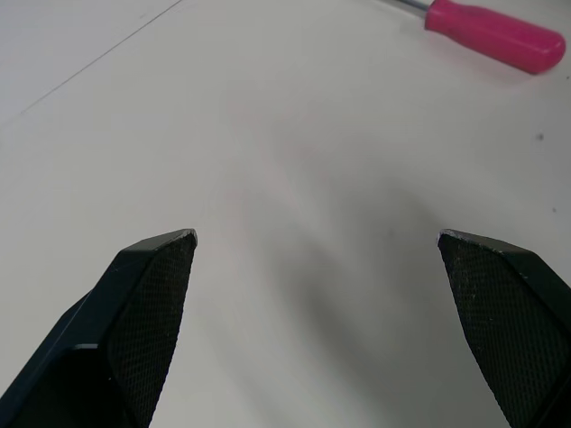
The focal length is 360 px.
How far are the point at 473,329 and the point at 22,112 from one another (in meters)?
0.35

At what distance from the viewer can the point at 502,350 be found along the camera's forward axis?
0.234 feet

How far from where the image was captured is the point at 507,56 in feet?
0.70

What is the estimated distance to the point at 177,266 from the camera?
0.09 meters

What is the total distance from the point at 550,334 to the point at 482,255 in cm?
2.4

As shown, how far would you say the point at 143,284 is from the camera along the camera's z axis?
6.6 cm

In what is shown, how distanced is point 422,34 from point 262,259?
7.14 inches

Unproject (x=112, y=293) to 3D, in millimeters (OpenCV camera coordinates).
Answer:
(-30, 14, 62)

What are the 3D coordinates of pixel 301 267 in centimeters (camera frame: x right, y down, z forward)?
(0.9, 2.8, 18.6)

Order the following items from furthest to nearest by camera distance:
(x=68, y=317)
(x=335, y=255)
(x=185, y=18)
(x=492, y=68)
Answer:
(x=185, y=18), (x=492, y=68), (x=335, y=255), (x=68, y=317)

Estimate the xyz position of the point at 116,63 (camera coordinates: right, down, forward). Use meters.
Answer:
(-0.137, -0.122, 0.289)

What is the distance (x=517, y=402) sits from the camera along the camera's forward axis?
67mm

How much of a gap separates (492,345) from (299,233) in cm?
12.6

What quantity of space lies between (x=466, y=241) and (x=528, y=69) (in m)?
0.18

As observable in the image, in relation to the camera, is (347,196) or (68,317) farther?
(347,196)

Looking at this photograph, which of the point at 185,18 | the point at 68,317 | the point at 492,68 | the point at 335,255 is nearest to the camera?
the point at 68,317

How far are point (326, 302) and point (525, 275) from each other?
0.382ft

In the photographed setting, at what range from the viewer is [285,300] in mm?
180

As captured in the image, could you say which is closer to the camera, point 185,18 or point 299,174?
point 299,174

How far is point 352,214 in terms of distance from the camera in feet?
0.63

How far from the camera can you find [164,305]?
0.251 ft

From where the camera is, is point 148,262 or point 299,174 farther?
point 299,174

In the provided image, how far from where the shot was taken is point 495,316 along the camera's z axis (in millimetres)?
74
